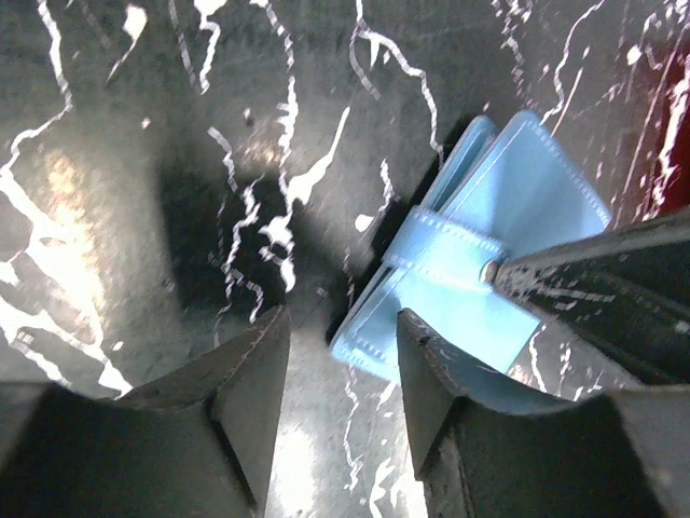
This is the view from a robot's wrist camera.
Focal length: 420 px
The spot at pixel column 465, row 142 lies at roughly fifteen centimetres from the camera.
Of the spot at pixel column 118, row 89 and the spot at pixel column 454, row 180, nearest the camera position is the spot at pixel column 118, row 89.
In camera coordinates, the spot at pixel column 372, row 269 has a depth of sixteen centimetres.
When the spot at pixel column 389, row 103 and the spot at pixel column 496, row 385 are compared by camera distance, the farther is the spot at pixel column 389, row 103.
